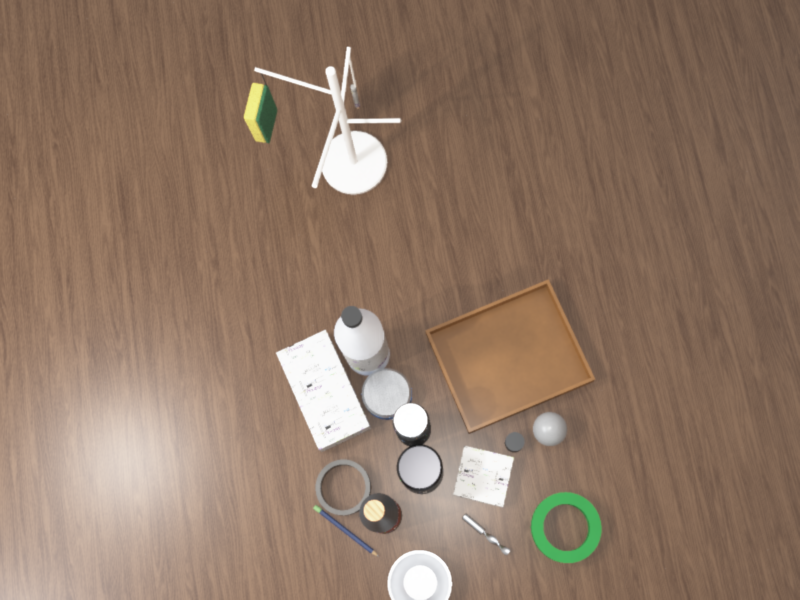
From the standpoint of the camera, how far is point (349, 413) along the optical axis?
1.71 m

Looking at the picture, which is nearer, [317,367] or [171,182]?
[317,367]

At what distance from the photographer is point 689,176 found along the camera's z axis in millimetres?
1819

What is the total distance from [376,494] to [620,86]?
2.871 ft

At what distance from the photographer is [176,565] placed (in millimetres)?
1703

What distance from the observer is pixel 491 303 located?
1753 millimetres

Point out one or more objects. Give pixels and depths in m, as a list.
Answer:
- sponge (261, 113): 1.585 m
- cap (514, 442): 1.697 m

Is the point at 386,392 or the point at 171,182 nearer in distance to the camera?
the point at 386,392

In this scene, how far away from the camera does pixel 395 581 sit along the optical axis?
1662mm

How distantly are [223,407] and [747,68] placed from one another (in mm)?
1131

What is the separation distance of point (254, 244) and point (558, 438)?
0.64m

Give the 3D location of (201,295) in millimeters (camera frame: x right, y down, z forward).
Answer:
(-355, -8, 1813)

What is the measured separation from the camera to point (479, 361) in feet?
5.76

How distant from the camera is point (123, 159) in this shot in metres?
1.88

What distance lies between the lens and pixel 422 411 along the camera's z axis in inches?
63.33

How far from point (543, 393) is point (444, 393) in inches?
6.68

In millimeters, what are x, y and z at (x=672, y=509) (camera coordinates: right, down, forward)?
(452, 348, 1683)

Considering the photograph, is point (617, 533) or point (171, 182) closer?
point (617, 533)
